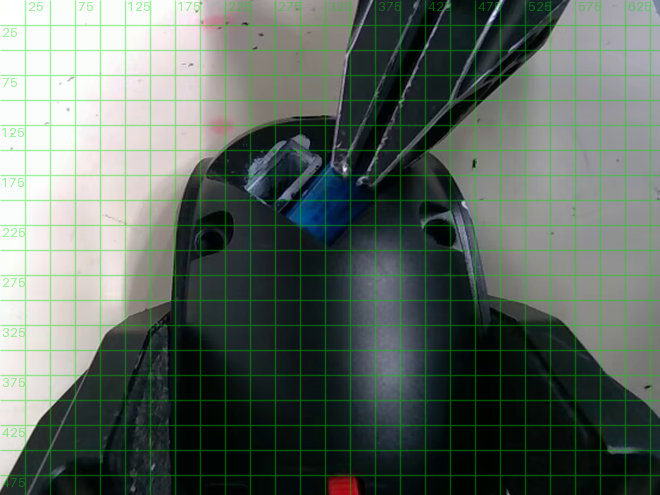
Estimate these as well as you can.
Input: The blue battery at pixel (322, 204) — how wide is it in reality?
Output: That'd be about 1.2cm.
